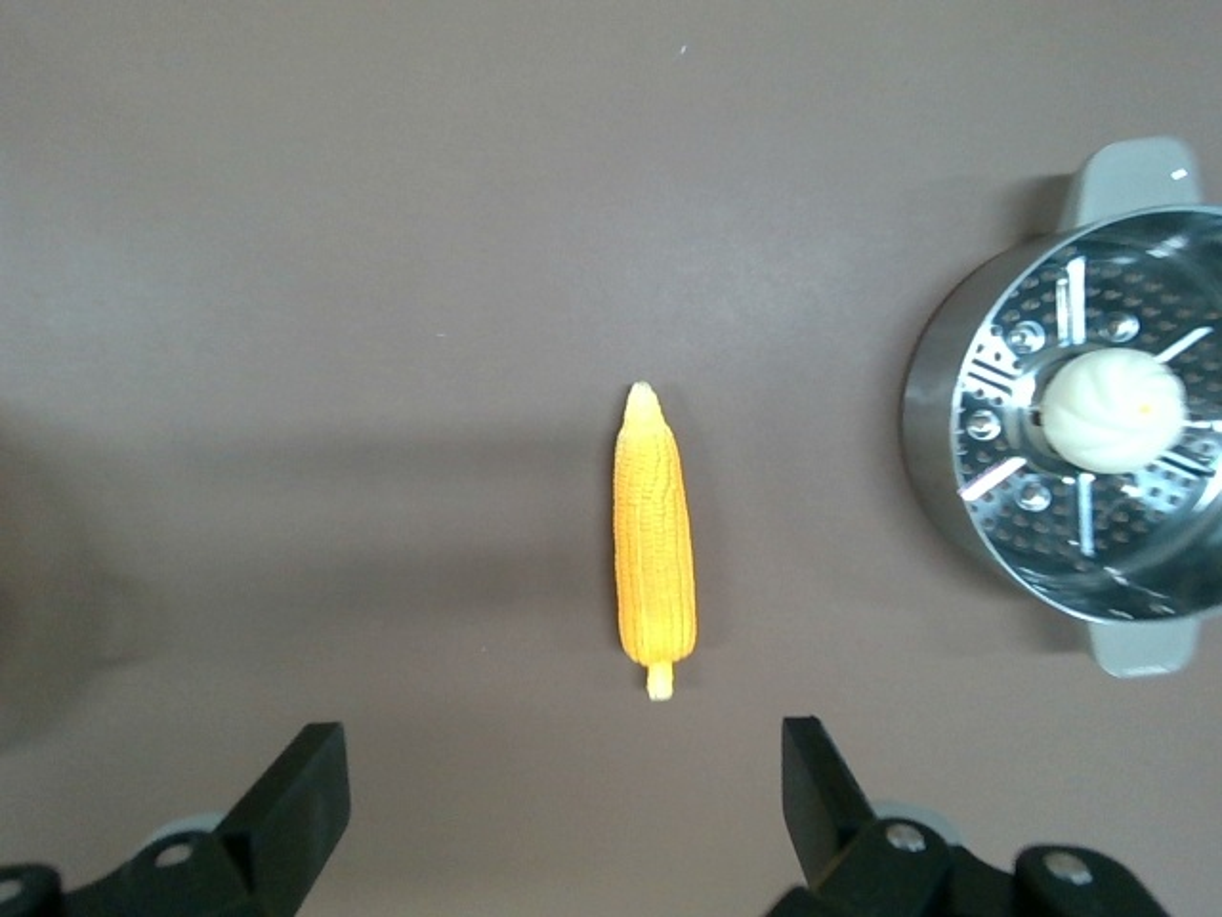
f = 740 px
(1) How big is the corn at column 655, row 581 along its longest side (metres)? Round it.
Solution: approximately 0.21 meters
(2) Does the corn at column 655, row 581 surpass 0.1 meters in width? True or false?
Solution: false
